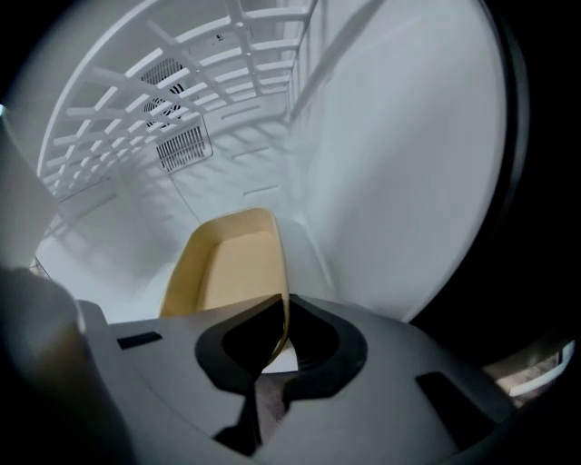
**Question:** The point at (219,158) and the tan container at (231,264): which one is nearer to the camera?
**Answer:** The tan container at (231,264)

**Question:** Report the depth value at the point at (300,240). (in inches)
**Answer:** Approx. 8.1 in

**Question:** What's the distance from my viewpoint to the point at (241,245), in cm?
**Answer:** Approx. 17.5 cm

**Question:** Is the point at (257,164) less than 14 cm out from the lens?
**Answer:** No

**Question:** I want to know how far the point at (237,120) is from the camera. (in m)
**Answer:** Approx. 0.158 m

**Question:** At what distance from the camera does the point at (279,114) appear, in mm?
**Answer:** Approx. 159 mm

